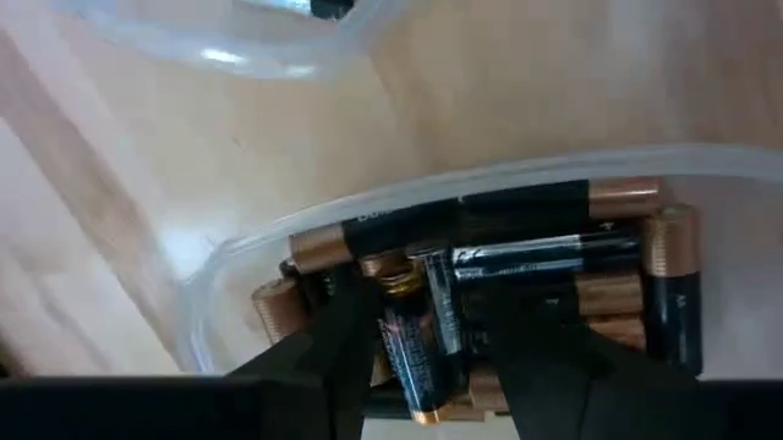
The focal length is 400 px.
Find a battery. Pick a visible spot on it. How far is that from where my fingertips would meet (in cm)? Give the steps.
Where the fingertips would meet: at (431, 292), depth ≈ 11.0 cm
Battery: at (669, 243), depth ≈ 8.5 cm
Ahead = object depth - fingertip depth = 8.5 - 11.0 = -2.5 cm
Right of the fingertips ≈ 4.9 cm
Down from the fingertips ≈ -1.5 cm
Straight-line distance = sqrt(ahead^2 + right^2 + down^2) = sqrt((-2.5)^2 + 4.9^2 + (-1.5)^2) = 5.7 cm
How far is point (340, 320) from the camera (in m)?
0.077
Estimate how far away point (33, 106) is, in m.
0.132
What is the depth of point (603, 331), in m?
0.090
